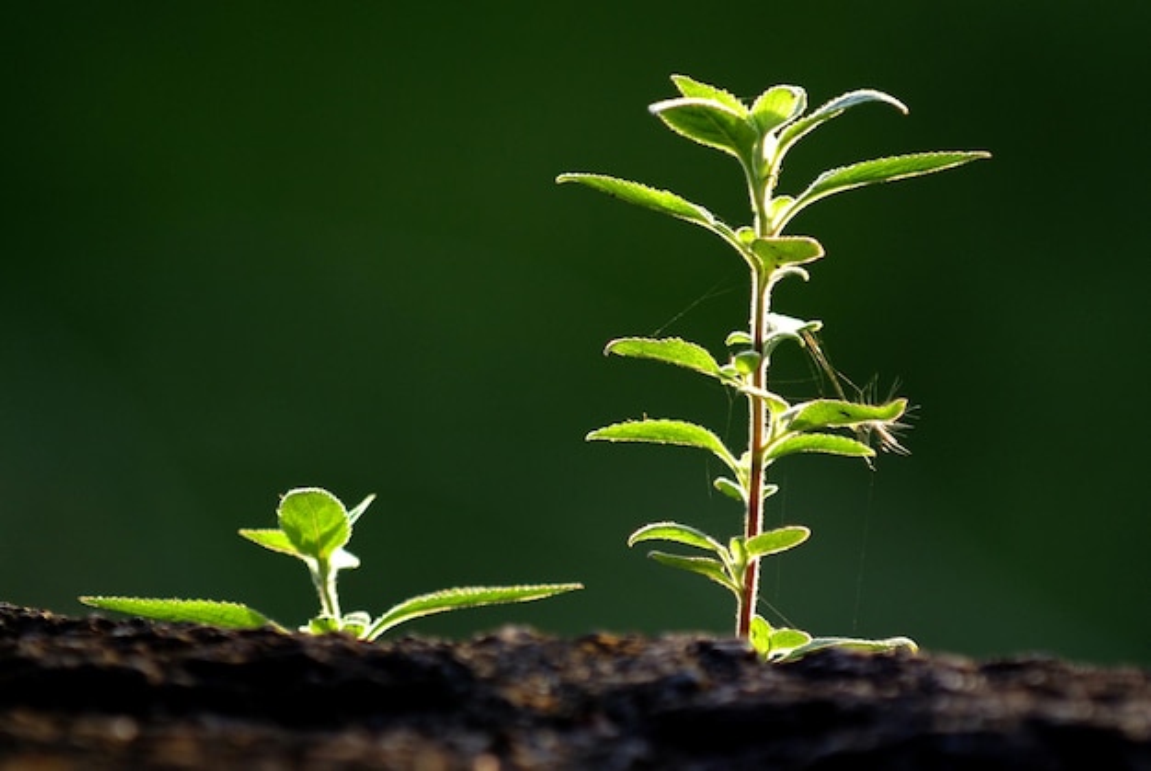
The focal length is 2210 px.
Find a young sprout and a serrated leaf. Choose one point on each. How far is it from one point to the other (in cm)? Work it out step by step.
Young sprout: pixel (762, 335), depth: about 39.5 cm
Serrated leaf: pixel (462, 602), depth: about 37.3 cm
Offset across the image: about 6.9 cm
Depth offset = 39.5 - 37.3 = 2.2 cm
Distance = sqrt(offset across the image^2 + depth offset^2) = sqrt(6.9^2 + 2.2^2) = 7.2 cm
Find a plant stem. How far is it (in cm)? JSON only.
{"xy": [758, 403], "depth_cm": 39.1}
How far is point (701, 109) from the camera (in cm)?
39.7
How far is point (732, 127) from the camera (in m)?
0.401
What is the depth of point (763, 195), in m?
0.404
